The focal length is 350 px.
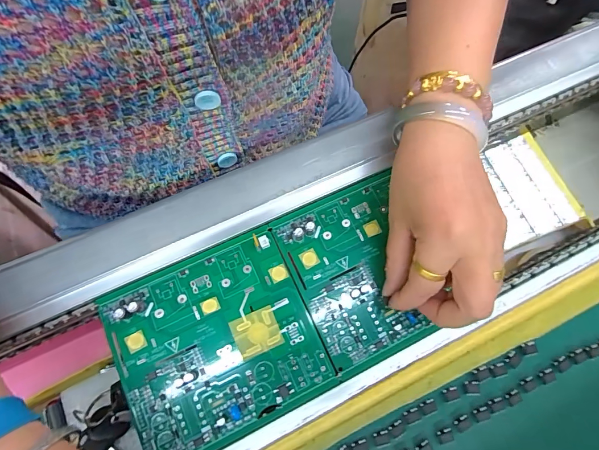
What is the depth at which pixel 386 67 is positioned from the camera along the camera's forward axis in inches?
30.12

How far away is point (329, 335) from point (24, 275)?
212mm

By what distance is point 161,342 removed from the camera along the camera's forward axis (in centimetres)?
24.6

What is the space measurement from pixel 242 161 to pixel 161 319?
147 millimetres

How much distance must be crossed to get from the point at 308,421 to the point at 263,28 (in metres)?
0.25

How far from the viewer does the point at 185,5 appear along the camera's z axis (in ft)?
0.59

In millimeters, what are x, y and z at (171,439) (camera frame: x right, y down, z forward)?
(-82, 138, 229)

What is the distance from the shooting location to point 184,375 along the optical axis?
0.24 meters

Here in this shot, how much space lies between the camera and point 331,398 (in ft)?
0.76

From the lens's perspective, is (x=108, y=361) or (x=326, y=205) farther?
(x=108, y=361)

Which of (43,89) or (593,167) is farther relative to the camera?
(593,167)

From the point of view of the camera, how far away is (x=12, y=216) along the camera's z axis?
0.54 m

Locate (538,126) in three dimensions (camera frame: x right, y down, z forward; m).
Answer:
(0.288, -0.118, 0.406)

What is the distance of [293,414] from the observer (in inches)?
9.05

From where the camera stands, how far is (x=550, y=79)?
0.963 ft

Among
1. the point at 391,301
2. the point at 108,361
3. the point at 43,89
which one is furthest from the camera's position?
the point at 108,361

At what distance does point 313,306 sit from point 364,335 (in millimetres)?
41

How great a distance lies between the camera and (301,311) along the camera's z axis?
25.1 cm

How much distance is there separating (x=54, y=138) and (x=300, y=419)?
0.23m

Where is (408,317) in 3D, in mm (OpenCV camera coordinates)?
(79, 67, 247)

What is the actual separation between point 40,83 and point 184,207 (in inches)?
4.35

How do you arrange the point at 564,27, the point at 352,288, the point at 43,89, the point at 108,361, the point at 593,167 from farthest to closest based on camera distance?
the point at 564,27, the point at 593,167, the point at 108,361, the point at 352,288, the point at 43,89

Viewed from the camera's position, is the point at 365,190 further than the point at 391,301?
Yes
